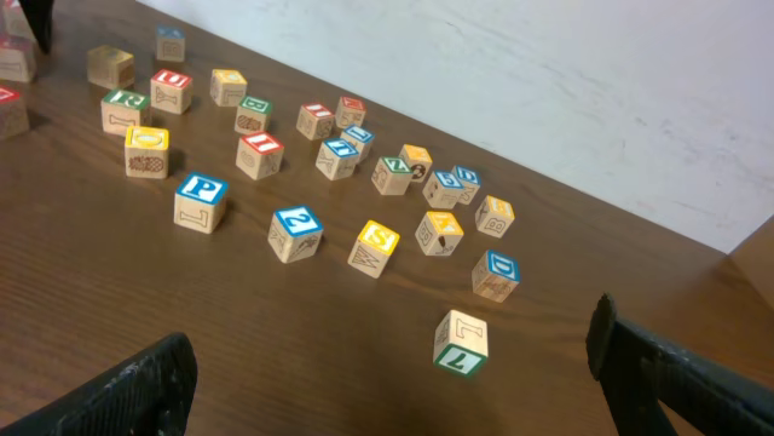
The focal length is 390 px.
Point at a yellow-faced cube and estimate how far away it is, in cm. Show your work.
Location: (377, 240)
Endpoints: (362, 271), (384, 227)
Apparent size = sqrt((384 - 362)^2 + (271 - 227)^2) = 49 px
Actual size ≈ 4.1 cm
Distance from the camera = focal length * actual size / apparent size = 390 * 4.1 / 49 = 32.6 cm
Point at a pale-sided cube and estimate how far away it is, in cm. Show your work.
Location: (461, 345)
Endpoints: (451, 371), (471, 317)
Apparent size = sqrt((471 - 451)^2 + (371 - 317)^2) = 58 px
Actual size ≈ 4.2 cm
Distance from the camera = focal length * actual size / apparent size = 390 * 4.2 / 58 = 28.2 cm
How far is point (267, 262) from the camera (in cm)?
30.4
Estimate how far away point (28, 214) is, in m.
0.261
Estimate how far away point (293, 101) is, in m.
0.512
